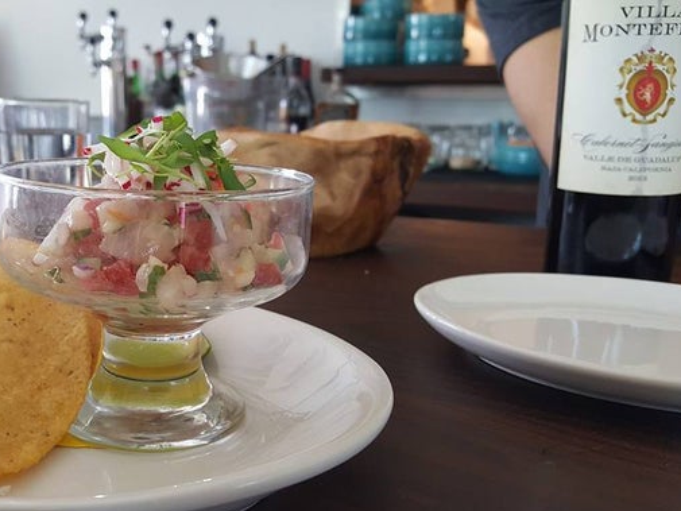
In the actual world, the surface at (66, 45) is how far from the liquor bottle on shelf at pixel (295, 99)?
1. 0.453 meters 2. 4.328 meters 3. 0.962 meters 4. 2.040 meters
3. 0.962 meters
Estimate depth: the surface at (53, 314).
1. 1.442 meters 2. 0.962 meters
2. 0.962 meters
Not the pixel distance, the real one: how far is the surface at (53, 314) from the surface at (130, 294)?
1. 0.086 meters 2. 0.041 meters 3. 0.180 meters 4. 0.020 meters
1. 0.086 meters
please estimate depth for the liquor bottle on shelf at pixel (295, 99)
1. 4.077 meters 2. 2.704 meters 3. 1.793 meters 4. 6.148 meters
2. 2.704 meters
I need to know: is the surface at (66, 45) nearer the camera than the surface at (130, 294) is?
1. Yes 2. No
2. No
